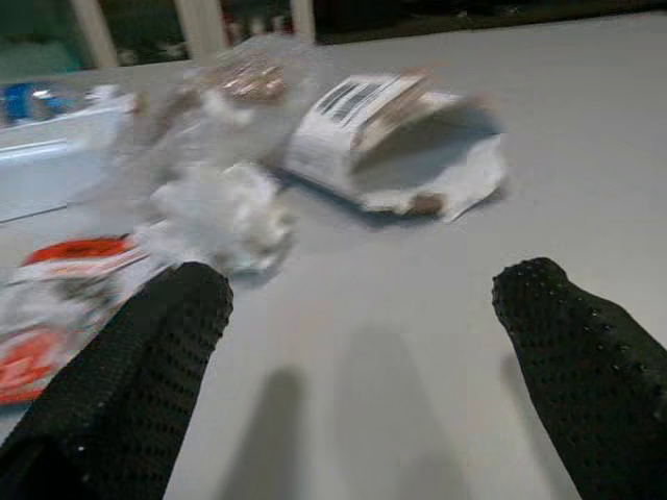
I want to know how far the surface at (184, 133) is from the surface at (405, 192).
A. 11 cm
B. 16 cm
=> A.
More than 33 cm between the camera and the surface at (184, 133)?
A. Yes
B. No
=> B.
Is the surface at (633, 284) less than 30 cm from the camera?
A. Yes
B. No
=> A.
Farther one, the surface at (405, 192) or the surface at (8, 407)?
A. the surface at (405, 192)
B. the surface at (8, 407)
=> A.
is the surface at (59, 323) nearer to camera compared to the surface at (611, 410)
A. No
B. Yes
=> A.
Estimate the distance that separates the surface at (8, 407) and the surface at (365, 391).
A. 3 cm
B. 6 cm
C. 12 cm
D. 24 cm
=> C.
What is the distance between the camera and the surface at (365, 391)?
A. 27 cm
B. 55 cm
C. 13 cm
=> C.
